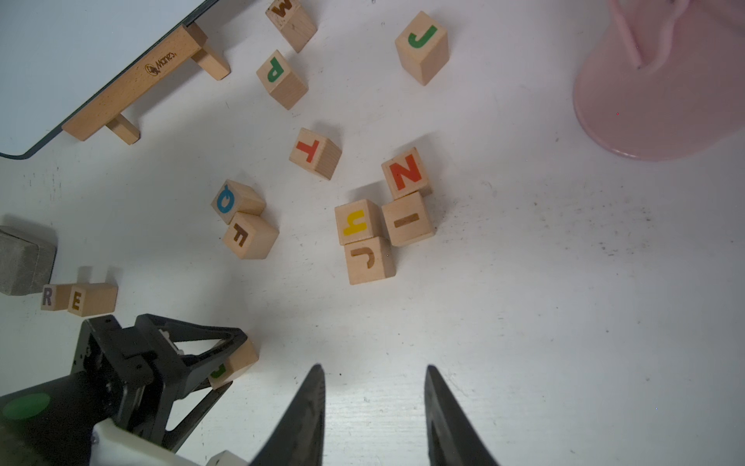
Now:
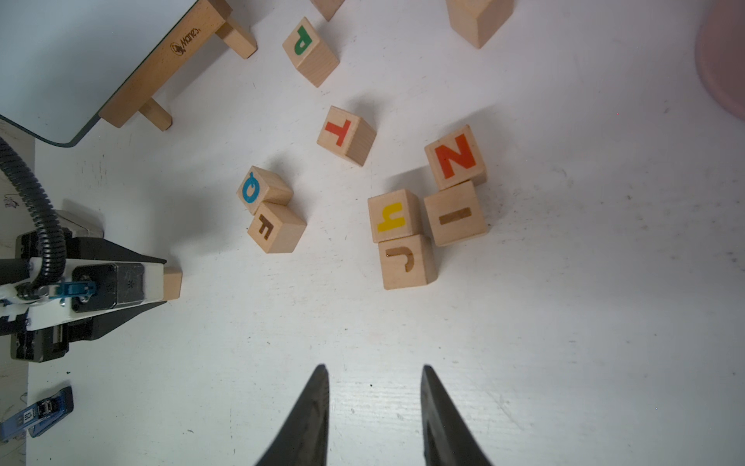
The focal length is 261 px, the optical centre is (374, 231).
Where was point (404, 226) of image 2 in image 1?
[366, 230]
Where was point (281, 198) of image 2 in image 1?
[254, 209]
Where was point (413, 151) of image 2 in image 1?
[372, 167]
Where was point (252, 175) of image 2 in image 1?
[226, 187]
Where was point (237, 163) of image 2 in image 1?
[210, 177]
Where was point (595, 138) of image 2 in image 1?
[510, 159]
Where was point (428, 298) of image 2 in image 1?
[388, 292]
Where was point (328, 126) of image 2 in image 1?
[299, 145]
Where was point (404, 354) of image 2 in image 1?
[369, 343]
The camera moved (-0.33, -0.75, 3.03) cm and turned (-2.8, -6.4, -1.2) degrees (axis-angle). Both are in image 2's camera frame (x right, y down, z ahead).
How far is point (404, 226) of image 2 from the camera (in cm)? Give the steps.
Same point in image 1: (366, 230)
Lens distortion: small
With the camera's turn undone = (366, 230) rotated by (2.8, 6.4, 1.2) degrees = (395, 217)
Disparity in x = 395 − 404 = -9 px, too small to triangulate
Depth ≈ 16.7 cm
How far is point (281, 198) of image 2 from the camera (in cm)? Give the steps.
Same point in image 1: (254, 209)
Lens distortion: small
With the camera's turn undone = (254, 209) rotated by (2.8, 6.4, 1.2) degrees = (288, 195)
Disparity in x = 288 − 281 = 7 px, too small to triangulate
Depth ≈ 23.5 cm
